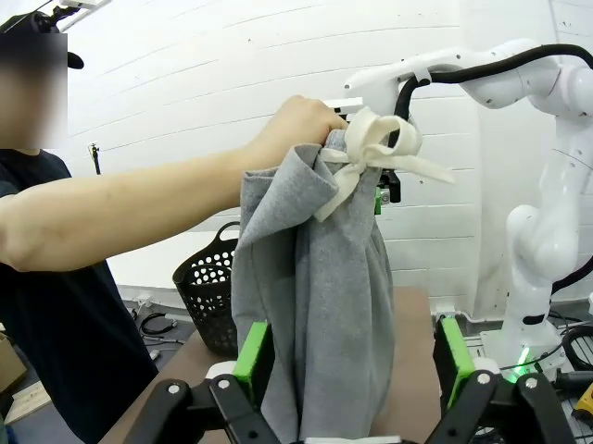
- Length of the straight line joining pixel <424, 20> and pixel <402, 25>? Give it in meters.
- Roughly 0.123 meters in a straight line.
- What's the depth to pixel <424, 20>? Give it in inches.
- Maybe 54.4 inches.
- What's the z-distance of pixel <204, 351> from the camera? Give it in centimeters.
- It's about 72.8 centimeters away.
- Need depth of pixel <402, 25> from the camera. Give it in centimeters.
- It's roughly 141.8 centimeters from the lens.
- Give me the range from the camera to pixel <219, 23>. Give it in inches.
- 62.9 inches or so.
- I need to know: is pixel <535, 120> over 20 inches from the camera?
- yes
